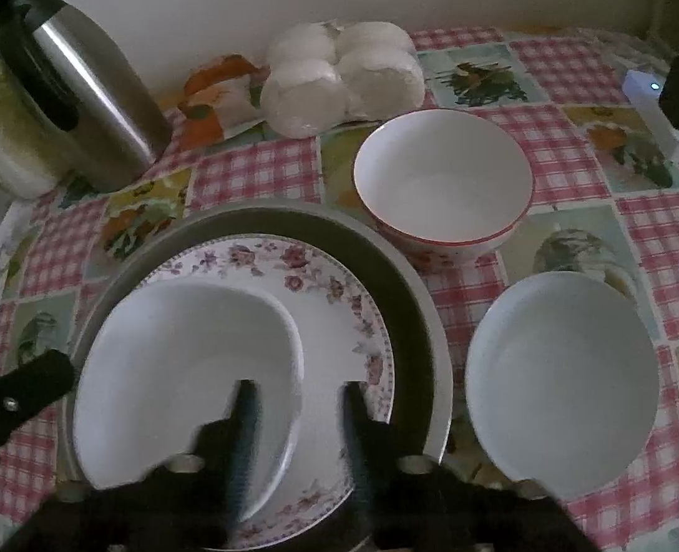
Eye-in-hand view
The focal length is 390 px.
> What's the spatial distance between the surface at (367, 298) and the surface at (578, 177), in cm? Answer in JSON.
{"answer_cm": 22.4}
> I want to know how far the surface at (91, 428) is from the camera. Measure in cm. Answer in JSON.
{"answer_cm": 14.4}
> Could you work out the distance between the surface at (539, 409) and the surface at (296, 296), in cm? Answer in JSON.
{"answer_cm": 15.8}
